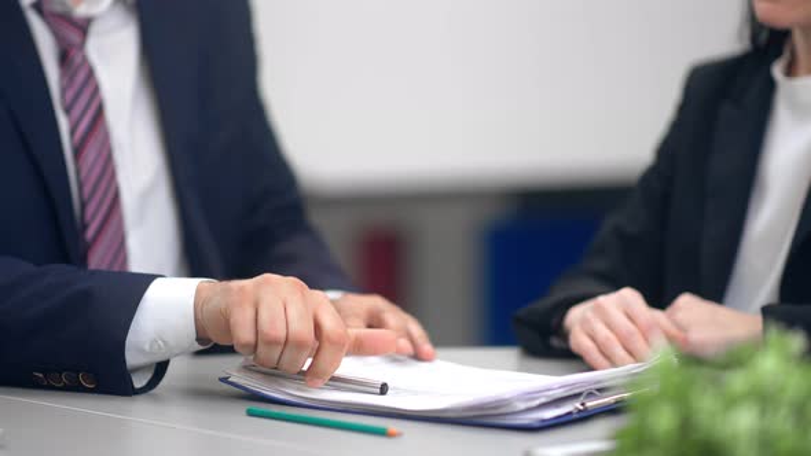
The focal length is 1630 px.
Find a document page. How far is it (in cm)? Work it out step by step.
Location: (436, 389)
Edges: (226, 372), (642, 368)
Apparent span = sqrt((642 - 226)^2 + (372 - 368)^2) = 416 px
Real span: about 32.0 cm
Distance from the camera = focal length * real span / apparent span = 1630 * 32.0 / 416 = 125.4 cm
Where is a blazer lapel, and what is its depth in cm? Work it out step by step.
Location: (731, 176)
Edges: (707, 297), (762, 63)
Apparent span = sqrt((762 - 707)^2 + (297 - 63)^2) = 240 px
Real span: about 25.0 cm
Distance from the camera = focal length * real span / apparent span = 1630 * 25.0 / 240 = 169.8 cm
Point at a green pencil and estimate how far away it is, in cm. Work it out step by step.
Location: (322, 422)
Edges: (245, 411), (402, 433)
Apparent span = sqrt((402 - 245)^2 + (433 - 411)^2) = 159 px
Real span: about 11.4 cm
Distance from the camera = focal length * real span / apparent span = 1630 * 11.4 / 159 = 116.9 cm
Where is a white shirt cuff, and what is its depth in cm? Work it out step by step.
Location: (161, 326)
Edges: (134, 382), (186, 279)
Apparent span = sqrt((186 - 134)^2 + (382 - 279)^2) = 115 px
Real span: about 9.4 cm
Distance from the camera = focal length * real span / apparent span = 1630 * 9.4 / 115 = 133.2 cm
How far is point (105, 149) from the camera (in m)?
1.67
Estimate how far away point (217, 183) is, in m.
1.85
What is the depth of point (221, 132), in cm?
186.0
